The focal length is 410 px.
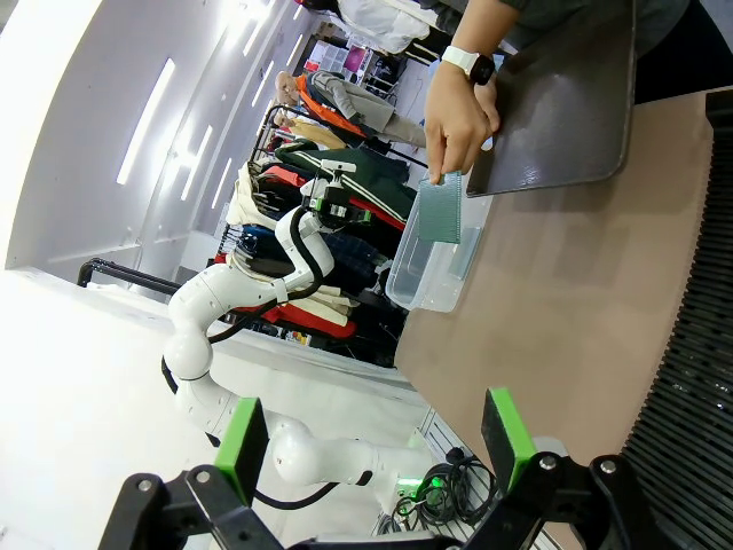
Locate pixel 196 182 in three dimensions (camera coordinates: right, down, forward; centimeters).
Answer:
(-254.5, -150.4, 567.3)

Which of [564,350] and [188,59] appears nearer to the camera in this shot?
[564,350]

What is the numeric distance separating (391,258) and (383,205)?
0.292 meters

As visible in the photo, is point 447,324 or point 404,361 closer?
point 447,324

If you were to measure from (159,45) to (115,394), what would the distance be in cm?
245.3

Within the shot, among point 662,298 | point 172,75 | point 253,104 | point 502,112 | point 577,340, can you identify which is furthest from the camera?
point 253,104

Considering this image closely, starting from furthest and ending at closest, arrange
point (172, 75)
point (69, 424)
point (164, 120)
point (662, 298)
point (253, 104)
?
point (253, 104), point (164, 120), point (172, 75), point (69, 424), point (662, 298)

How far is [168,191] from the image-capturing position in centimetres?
439.6

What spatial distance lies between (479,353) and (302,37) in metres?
8.496

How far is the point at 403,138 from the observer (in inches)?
130.94

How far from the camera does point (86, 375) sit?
1711mm

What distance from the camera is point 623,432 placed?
1.227ft

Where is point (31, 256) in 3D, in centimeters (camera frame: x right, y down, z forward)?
(-190.5, -15.7, 178.5)

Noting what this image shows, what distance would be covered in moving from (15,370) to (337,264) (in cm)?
188.0

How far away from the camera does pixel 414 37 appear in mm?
2072

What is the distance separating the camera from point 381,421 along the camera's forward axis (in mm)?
2075

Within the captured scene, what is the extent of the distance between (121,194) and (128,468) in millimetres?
2238

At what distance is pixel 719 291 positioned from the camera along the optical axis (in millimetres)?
292

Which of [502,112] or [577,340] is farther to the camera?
[502,112]

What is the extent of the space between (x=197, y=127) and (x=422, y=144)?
2847mm

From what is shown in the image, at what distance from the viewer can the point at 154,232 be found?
4.302m

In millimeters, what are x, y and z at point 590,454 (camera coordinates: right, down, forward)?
(263, 201, 408)

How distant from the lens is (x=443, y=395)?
2.557 feet
